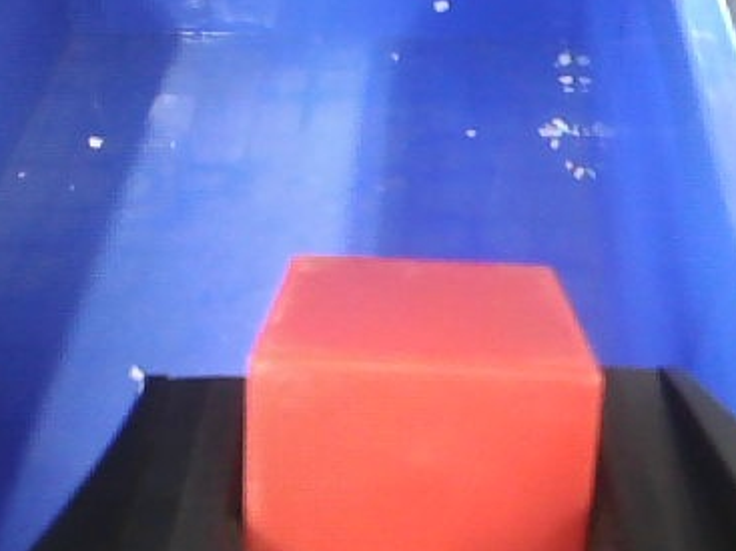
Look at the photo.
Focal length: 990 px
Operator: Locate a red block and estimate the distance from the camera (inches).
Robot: (422, 455), 3.9 inches
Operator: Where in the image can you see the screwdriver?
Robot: I don't see any screwdriver in this image.
